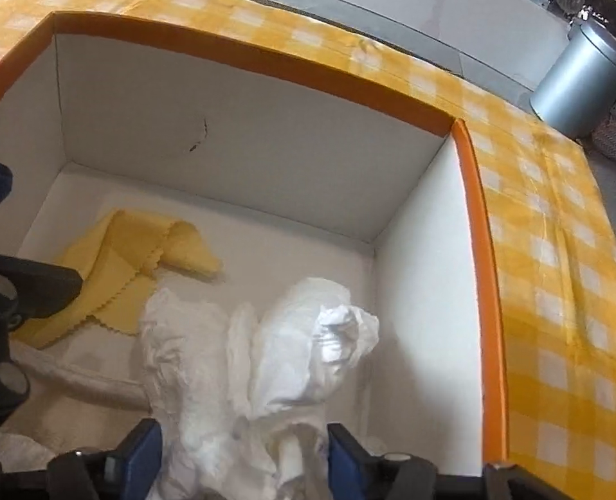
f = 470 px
[INFO] the spot at pixel (589, 130)/the spot at pixel (76, 146) farther from lens: The spot at pixel (589, 130).
[INFO] depth at the spot at pixel (573, 74): 53.0 in.
[INFO] distance camera to the spot at pixel (589, 493): 10.6 in.
